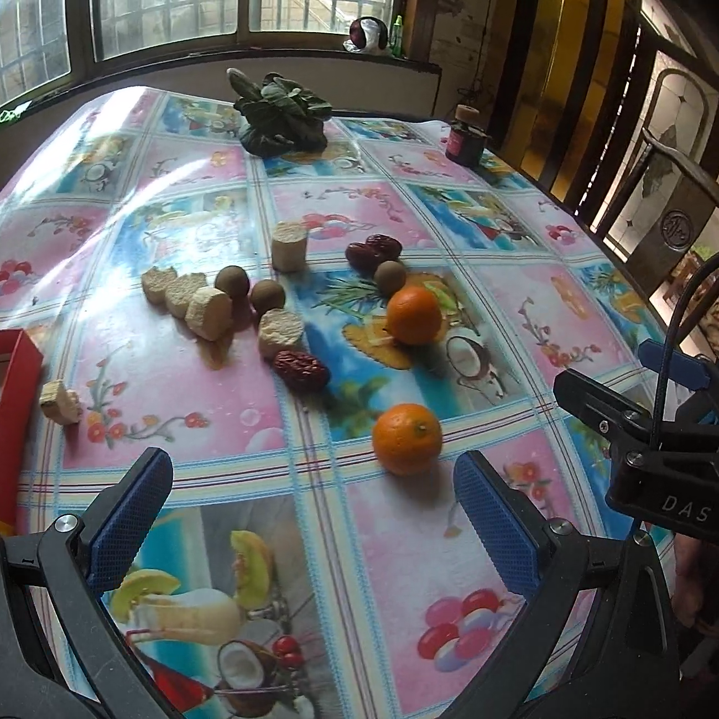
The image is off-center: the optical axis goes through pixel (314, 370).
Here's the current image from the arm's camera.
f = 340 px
What are the camera-frame x, y, z coordinates of the small pale chunk, in cm? The axes are x right, y down, z forward. Answer: (-13.4, 2.2, 14.5)
In the camera's frame, with x right, y down, z forward, what is the (x, y, z) position of the upright pale cylinder in cm? Answer: (-1.6, -7.6, 21.7)
in camera coordinates (x right, y down, z forward), what is the position of the dried red date? use cm. Answer: (-0.5, 0.4, 17.1)
